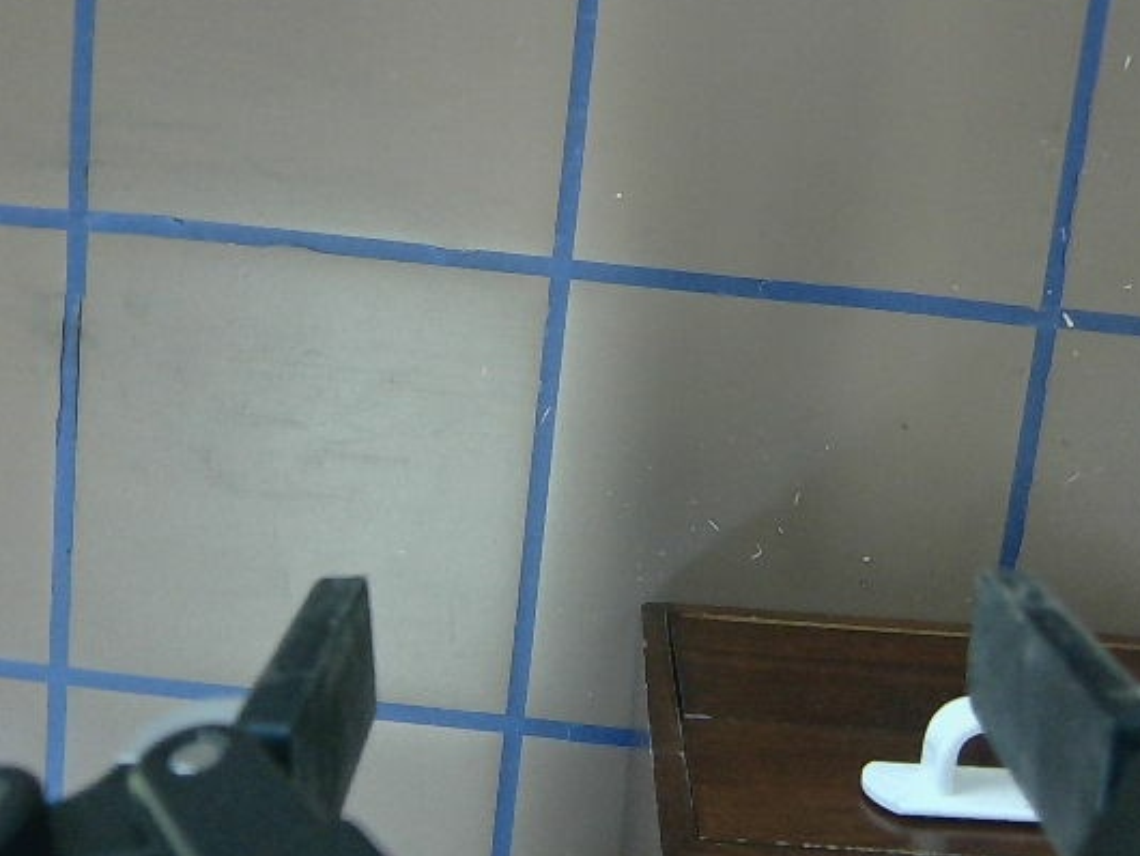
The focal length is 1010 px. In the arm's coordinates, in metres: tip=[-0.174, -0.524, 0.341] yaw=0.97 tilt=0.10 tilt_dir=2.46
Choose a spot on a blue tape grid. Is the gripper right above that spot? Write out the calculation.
Blue tape grid: pixel (82, 222)
Where the gripper would land: (634, 351)
Offset right in the image: about -0.270 m
Offset up in the image: about 0.067 m
Image right, in the arm's axes = (cos(yaw), sin(yaw)) = (cos(0.97), sin(0.97)) = (0.565, 0.825)
Image up, in the arm's axes = (-sin(yaw), cos(yaw)) = (-0.825, 0.565)
Move = offset right * image right + offset up * image up = -0.270 * (0.565, 0.825) + 0.067 * (-0.825, 0.565) = (-0.208, -0.185) m
Goal = tip + move = (-0.174, -0.524) + (-0.208, -0.185) = (-0.382, -0.709) m
Length of the move = sqrt((-0.208)^2 + (-0.185)^2) = 0.278 m
Lined up (within 0.02 m)? 0.278 >= 0.02, so no
